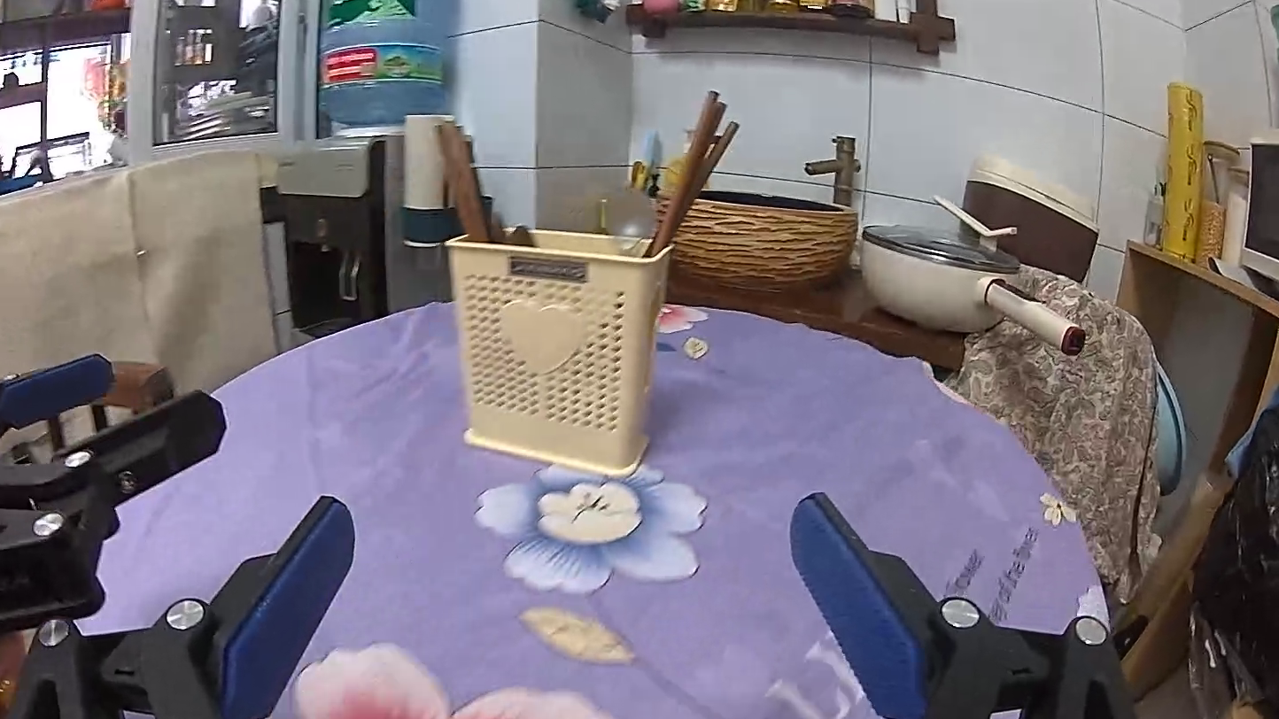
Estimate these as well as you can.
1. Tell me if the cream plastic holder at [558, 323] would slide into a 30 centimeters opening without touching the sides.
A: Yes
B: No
A
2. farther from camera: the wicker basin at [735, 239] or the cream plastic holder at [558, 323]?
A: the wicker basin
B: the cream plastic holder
A
